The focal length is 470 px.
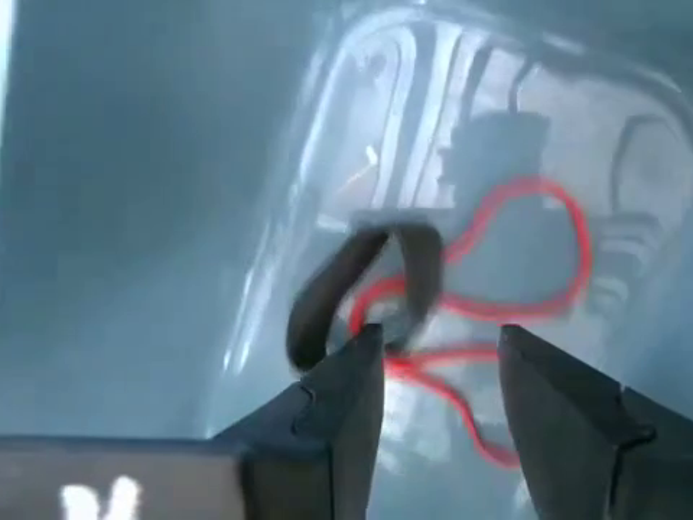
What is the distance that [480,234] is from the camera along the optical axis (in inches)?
5.11

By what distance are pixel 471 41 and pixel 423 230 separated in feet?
0.17

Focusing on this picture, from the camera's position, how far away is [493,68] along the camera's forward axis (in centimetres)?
12.1

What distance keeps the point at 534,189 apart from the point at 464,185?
0.02 meters

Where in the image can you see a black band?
(351, 282)

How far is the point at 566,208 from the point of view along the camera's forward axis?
0.402ft

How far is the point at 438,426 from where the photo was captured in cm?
14.5

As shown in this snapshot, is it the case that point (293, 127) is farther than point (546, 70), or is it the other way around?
point (293, 127)

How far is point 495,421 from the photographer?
140 mm

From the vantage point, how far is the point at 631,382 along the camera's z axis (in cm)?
12.9

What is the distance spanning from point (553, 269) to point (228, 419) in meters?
0.12

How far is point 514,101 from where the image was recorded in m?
0.12

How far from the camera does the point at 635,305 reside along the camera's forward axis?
12.3 centimetres

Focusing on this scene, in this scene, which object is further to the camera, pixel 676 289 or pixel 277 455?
pixel 676 289

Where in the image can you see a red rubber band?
(533, 247)

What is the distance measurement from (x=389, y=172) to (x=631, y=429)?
0.306 feet

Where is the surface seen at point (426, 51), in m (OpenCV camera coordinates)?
(0.022, -0.056, 0.124)

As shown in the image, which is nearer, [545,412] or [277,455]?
[277,455]

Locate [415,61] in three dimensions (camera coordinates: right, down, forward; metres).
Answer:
(0.019, -0.054, 0.125)
